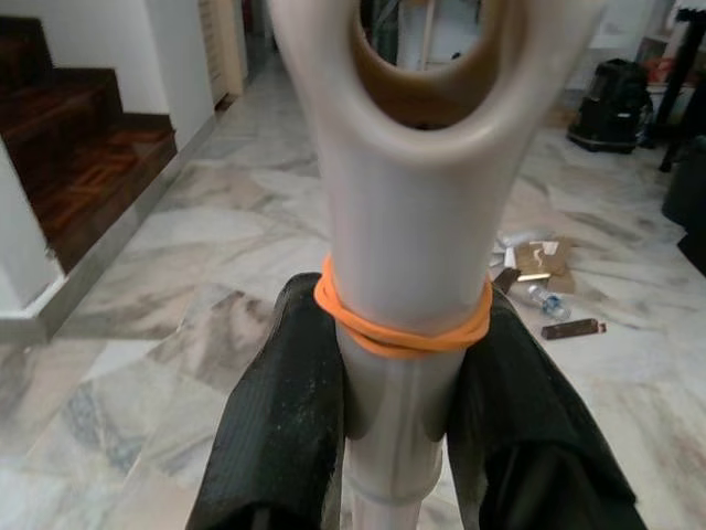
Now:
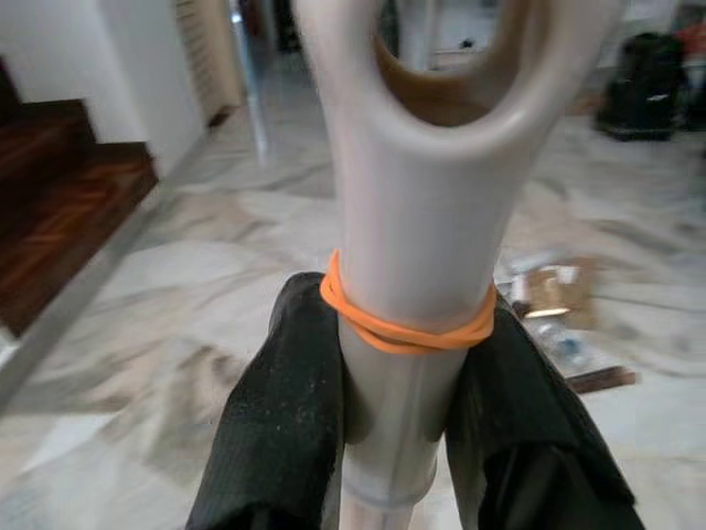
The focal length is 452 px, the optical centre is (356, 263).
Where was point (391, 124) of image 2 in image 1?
moved
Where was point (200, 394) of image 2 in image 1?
[237, 328]
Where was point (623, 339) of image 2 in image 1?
[595, 300]
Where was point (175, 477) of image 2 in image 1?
[223, 390]
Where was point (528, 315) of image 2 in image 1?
[519, 278]
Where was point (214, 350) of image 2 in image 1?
[246, 295]
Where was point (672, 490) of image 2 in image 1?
[631, 407]
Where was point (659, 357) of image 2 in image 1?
[623, 314]
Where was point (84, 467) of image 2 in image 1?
[139, 380]
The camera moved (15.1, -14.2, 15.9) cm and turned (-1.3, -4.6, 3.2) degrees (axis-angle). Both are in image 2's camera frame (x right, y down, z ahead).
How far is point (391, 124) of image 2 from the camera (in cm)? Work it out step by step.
Match in image 1: it moved, so can't triangulate
Depth by eye ≈ 6.9 cm
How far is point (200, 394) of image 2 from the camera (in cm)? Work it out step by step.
Match in image 1: (237, 328)
Lens distortion: small
With the camera's turn undone = (237, 328) rotated by (1.3, 4.6, -3.2) degrees = (279, 322)
Disparity in x = 279 − 200 = 79 px
Pixels from centre = 279 − 356 = -77 px
Depth = (focal length × move right − pixels from centre × move ahead) / disparity = (452 × 15.1 − (-77) × 15.9) / 79 = (6825.2 − (-1224.3)) / 79 = 8049.5 / 79 = 101.9 cm
